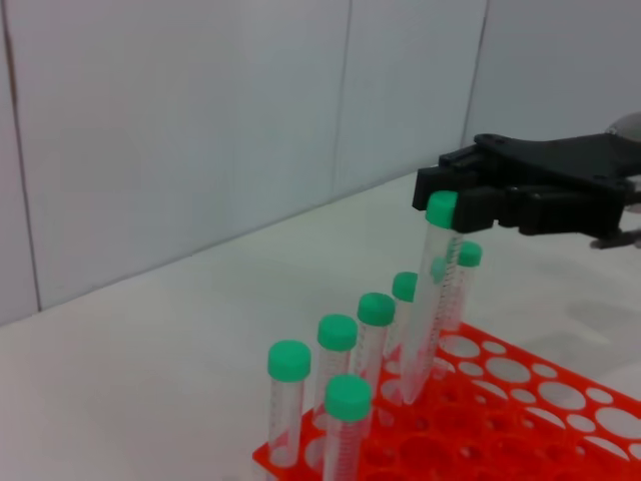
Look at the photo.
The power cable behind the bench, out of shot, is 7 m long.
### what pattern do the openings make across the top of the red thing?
rows of round holes

### Find which of the spot at pixel 310,73 and the rack at pixel 521,422 lies farther from the camera.
The spot at pixel 310,73.

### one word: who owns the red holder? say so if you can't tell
Unknown

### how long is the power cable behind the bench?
The power cable is 7 m long.

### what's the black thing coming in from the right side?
a robot gripper

